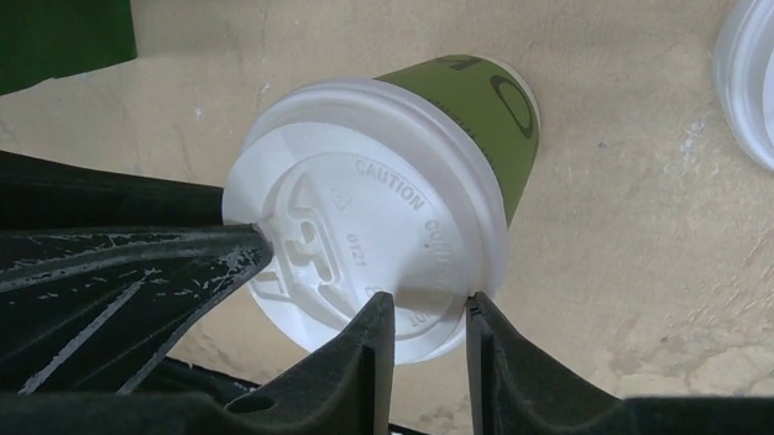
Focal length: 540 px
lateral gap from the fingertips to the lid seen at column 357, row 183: 18 millimetres left
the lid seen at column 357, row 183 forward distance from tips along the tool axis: 18 millimetres
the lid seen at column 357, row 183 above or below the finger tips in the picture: above
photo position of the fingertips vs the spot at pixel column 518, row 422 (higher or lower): higher
